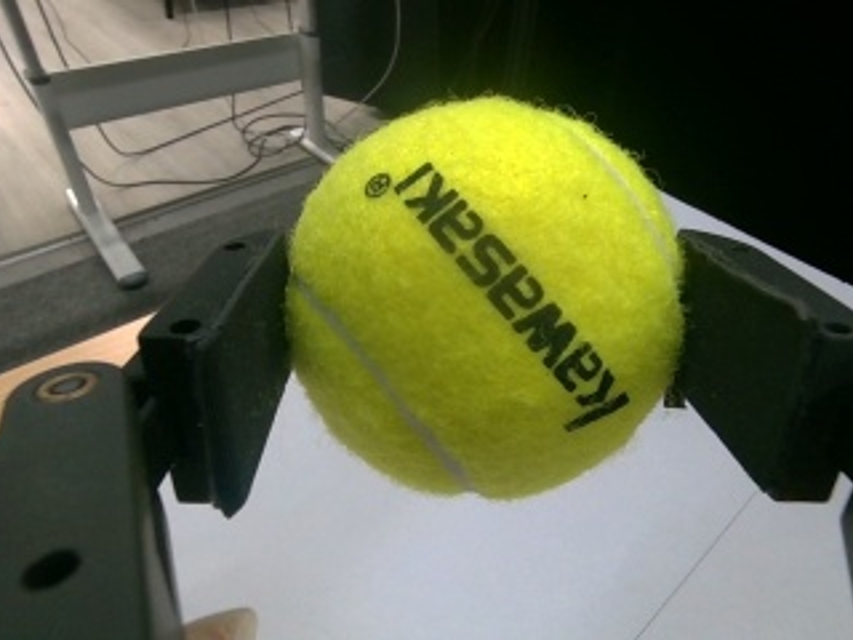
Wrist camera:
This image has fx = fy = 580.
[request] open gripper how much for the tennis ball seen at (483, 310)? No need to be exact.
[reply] Approximately 0.07 m.
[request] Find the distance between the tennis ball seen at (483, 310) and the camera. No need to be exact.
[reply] Approximately 0.09 m.
